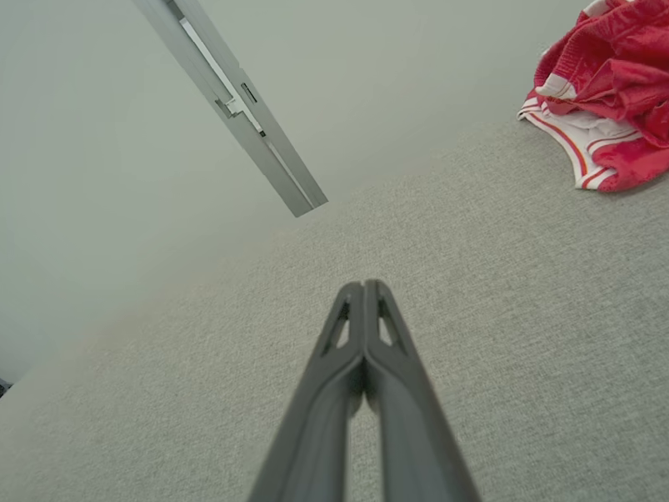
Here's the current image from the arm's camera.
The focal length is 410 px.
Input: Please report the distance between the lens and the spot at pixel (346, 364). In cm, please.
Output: Approximately 7.7 centimeters
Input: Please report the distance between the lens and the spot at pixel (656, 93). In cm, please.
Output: Approximately 22.8 centimeters
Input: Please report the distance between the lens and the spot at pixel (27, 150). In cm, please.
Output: Approximately 77.1 centimeters
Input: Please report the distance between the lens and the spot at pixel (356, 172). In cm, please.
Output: Approximately 78.1 centimeters
